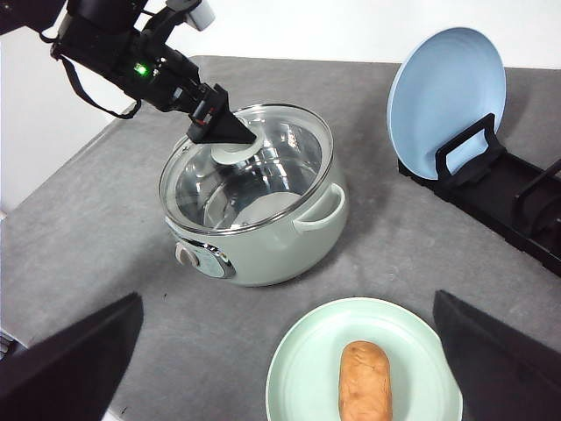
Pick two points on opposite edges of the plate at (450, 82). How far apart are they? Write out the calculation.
True span ≈ 19.0 cm
Edge pixels: (392, 141), (498, 55)
Apparent span = √((498 - 392)² + (141 - 55)²) = 136 px
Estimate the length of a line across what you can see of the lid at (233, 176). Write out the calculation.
True span ≈ 23.5 cm
Edge pixels: (167, 211), (328, 128)
Apparent span = √((328 - 167)² + (211 - 128)²) = 181 px
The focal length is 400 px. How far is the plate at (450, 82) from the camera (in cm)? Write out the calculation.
Distance = focal length × true span / apparent span = 400 × 19.0 / 136 = 55.9 cm
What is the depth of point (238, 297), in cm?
55.0
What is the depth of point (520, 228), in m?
0.48
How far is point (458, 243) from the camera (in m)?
0.52
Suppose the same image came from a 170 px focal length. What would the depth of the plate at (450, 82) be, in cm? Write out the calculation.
Distance = focal length × true span / apparent span = 170 × 19.0 / 136 = 23.8 cm
